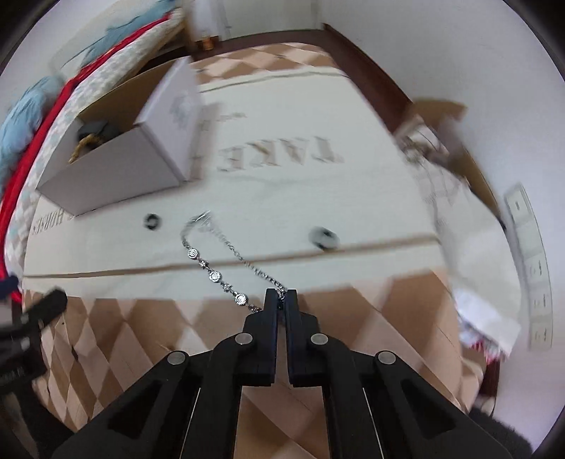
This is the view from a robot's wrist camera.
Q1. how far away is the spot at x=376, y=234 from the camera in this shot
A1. 131 mm

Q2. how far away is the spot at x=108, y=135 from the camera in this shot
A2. 169 mm

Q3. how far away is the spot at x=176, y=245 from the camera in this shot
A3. 140 mm

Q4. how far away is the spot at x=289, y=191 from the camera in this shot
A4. 147 mm

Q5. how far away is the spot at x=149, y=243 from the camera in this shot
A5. 142 mm

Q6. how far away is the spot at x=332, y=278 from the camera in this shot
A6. 124 mm

